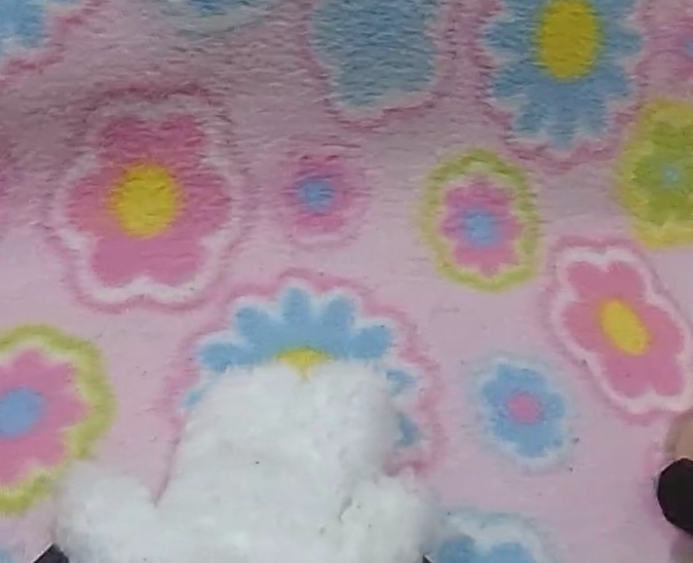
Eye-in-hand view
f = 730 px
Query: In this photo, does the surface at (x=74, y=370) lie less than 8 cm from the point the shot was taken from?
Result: no
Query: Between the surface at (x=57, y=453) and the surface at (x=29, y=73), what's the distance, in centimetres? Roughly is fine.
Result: They're about 11 cm apart.
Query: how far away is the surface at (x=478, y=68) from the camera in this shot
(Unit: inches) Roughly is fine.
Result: About 9 in from the camera.
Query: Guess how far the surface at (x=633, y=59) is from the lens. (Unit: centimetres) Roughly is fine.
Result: That's 24 cm.
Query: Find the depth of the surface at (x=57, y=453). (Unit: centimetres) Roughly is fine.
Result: Around 16 cm.
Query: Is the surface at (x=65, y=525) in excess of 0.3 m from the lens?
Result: no
